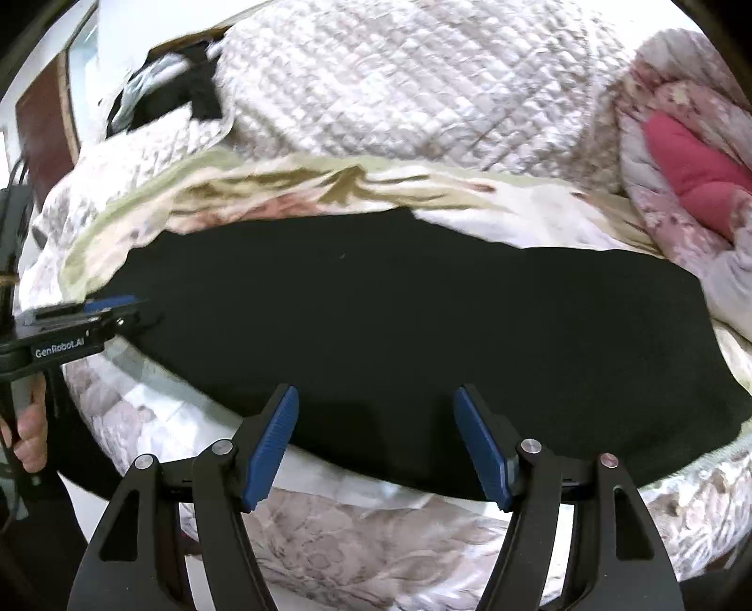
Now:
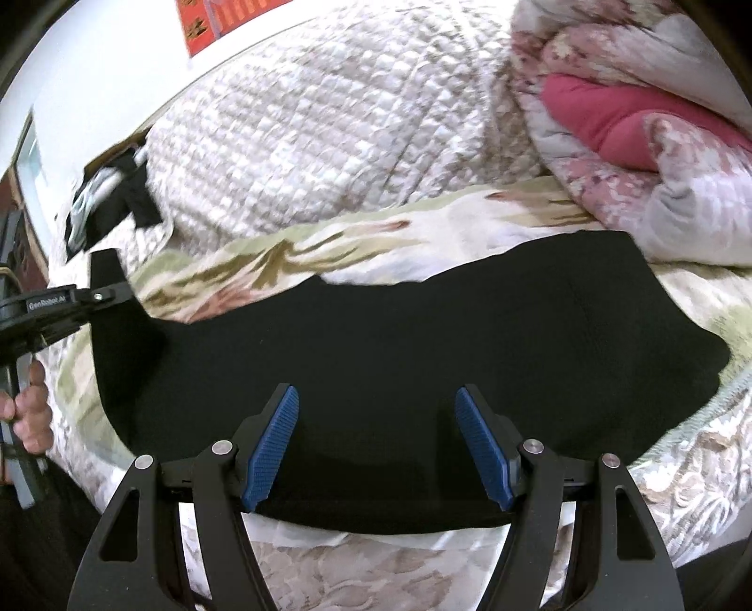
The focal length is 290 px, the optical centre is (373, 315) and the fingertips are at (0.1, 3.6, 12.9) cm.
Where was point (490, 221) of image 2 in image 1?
[579, 217]
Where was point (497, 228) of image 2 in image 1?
[586, 226]
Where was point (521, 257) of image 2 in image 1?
[609, 261]
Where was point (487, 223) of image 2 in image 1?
[576, 218]
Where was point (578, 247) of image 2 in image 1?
[656, 272]
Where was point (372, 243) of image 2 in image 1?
[461, 195]
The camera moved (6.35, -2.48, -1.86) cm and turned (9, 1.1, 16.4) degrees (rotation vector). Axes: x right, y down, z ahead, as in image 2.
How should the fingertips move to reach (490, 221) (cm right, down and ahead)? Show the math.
In image 1: (579, 217)
Lens distortion: too large to triangulate
Depth by eye ≈ 30.4 cm
Right of the camera ≈ 13.5 cm
Down from the camera ≈ -10.9 cm
Offset = (right, down, depth) − fingertips = (13.5, -10.9, 30.4) − (0.1, 3.6, 12.9) = (13.4, -14.5, 17.5) cm
Would the fingertips close on that exact spot? no
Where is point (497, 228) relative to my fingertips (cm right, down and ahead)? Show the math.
In image 1: (586, 226)
Lens distortion: too large to triangulate
Depth by eye ≈ 28.2 cm
Right of the camera ≈ 13.3 cm
Down from the camera ≈ -9.3 cm
Offset = (right, down, depth) − fingertips = (13.3, -9.3, 28.2) − (0.1, 3.6, 12.9) = (13.2, -12.9, 15.3) cm
Would the fingertips close on that exact spot? no
